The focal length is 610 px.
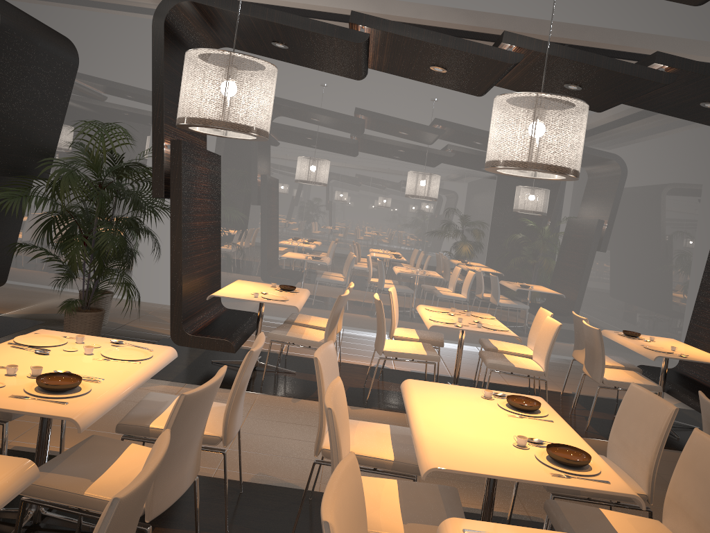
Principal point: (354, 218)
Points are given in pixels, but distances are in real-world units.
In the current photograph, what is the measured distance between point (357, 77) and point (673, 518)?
477 cm

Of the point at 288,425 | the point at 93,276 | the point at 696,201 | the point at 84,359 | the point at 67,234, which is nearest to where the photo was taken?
the point at 84,359

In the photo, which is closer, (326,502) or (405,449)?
(326,502)

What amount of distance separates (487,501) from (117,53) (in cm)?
728

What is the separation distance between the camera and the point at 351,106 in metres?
7.97

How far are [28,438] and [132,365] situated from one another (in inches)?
51.0

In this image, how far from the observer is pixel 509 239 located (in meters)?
7.97

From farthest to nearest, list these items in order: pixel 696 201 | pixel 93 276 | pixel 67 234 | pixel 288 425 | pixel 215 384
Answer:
pixel 696 201 → pixel 67 234 → pixel 93 276 → pixel 288 425 → pixel 215 384

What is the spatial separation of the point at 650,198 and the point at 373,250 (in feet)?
12.0

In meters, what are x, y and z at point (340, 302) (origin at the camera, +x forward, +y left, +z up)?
(5.18, 0.12, -0.71)

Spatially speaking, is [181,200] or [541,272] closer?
[181,200]

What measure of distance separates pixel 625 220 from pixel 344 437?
658cm

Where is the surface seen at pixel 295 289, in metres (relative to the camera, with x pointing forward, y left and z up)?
(5.98, 0.58, -0.69)

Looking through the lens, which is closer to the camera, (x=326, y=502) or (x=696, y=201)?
(x=326, y=502)

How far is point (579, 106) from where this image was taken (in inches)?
155

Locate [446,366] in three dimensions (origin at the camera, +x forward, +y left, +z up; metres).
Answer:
(6.89, -1.03, -1.66)

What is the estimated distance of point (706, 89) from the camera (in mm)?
5293

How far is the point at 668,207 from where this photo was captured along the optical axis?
7952 millimetres

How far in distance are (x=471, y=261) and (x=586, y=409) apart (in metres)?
2.57

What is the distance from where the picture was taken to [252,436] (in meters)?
4.10

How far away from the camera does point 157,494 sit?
85.1 inches

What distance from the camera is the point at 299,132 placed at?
26.2 feet

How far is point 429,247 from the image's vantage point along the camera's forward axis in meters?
7.98
